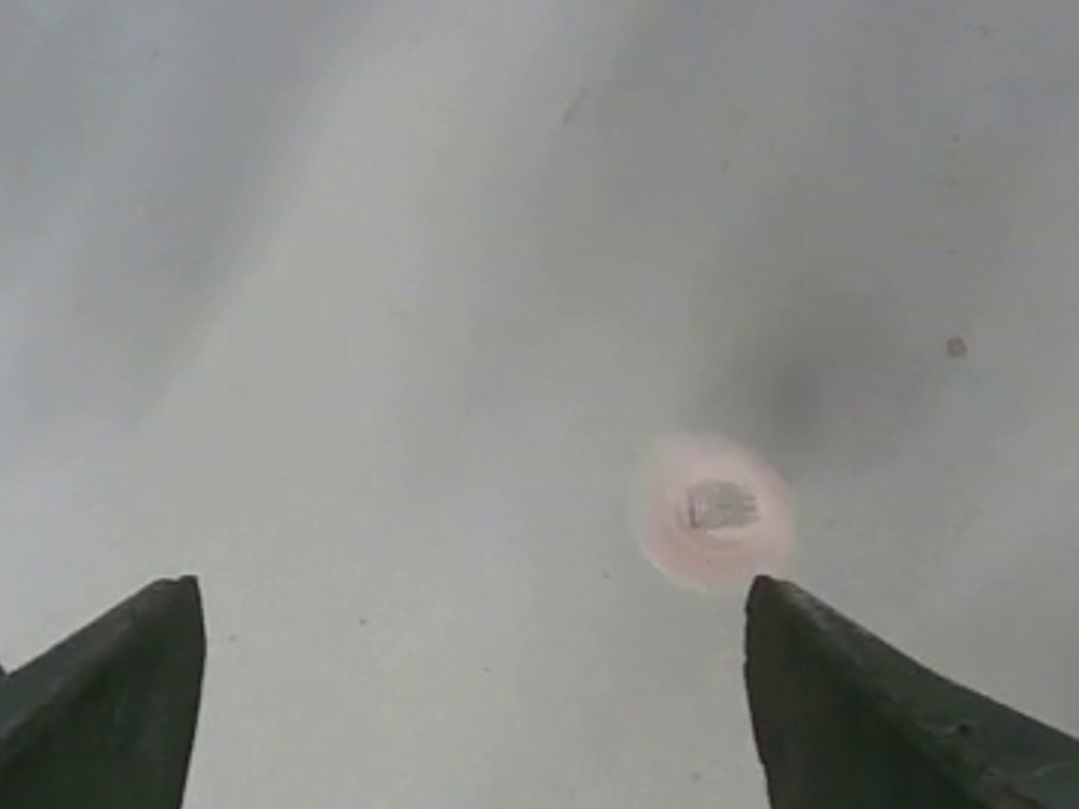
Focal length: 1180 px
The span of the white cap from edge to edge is 37 mm.
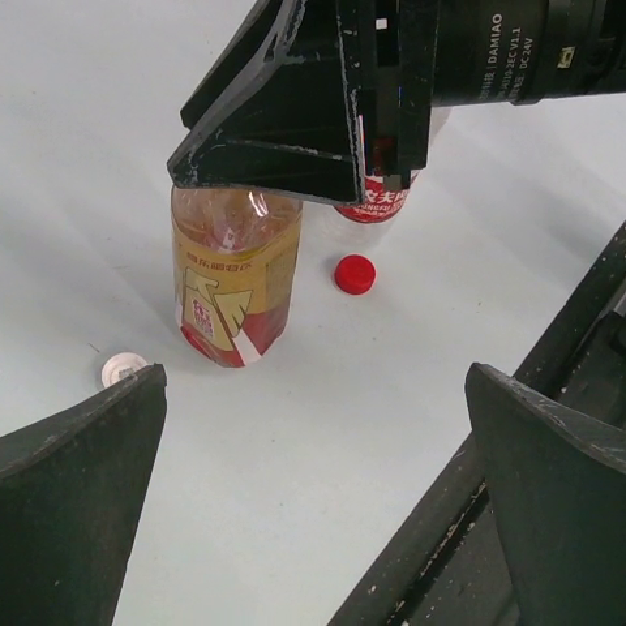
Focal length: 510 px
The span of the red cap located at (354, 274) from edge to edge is 31 mm.
